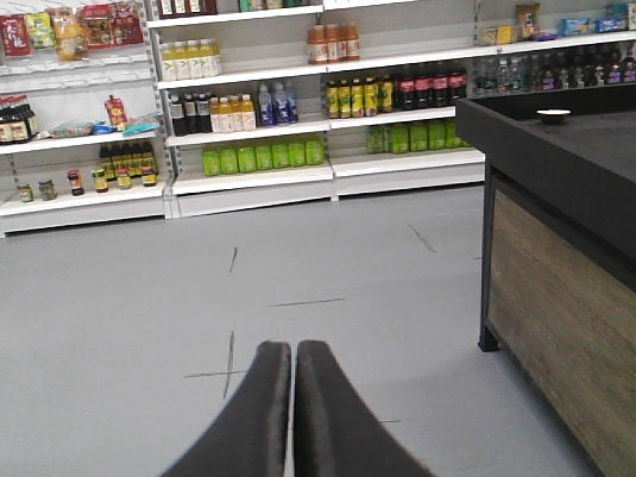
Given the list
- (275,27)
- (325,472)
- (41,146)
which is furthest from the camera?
(275,27)

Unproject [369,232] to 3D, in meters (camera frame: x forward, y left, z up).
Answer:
(2.799, -0.240, 0.027)

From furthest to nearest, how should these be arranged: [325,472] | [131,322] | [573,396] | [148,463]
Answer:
1. [131,322]
2. [148,463]
3. [573,396]
4. [325,472]

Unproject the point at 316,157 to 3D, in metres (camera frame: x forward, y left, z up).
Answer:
(3.406, 0.010, 0.468)

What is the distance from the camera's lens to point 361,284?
228.8 cm

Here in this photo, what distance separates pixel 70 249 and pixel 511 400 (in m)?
2.216

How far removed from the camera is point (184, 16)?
117.01 inches

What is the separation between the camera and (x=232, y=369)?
1.807 m

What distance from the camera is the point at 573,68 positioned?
3.277 m

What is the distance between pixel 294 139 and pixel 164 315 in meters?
1.521

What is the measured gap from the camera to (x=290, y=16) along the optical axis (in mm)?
3278

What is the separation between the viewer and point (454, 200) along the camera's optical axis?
3134 mm

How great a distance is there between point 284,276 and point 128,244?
0.945m

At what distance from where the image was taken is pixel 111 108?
10.858 feet

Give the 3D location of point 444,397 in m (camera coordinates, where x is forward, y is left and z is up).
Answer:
(1.621, -0.340, -0.433)

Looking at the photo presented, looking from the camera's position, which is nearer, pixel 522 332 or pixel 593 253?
pixel 593 253

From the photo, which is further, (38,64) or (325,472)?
(38,64)

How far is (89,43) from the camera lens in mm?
3198

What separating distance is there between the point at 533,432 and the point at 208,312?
1183 millimetres

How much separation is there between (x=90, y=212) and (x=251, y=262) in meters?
1.134

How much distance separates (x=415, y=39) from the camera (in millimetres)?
3419

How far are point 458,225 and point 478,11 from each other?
1388 mm

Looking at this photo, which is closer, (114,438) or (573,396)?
(573,396)
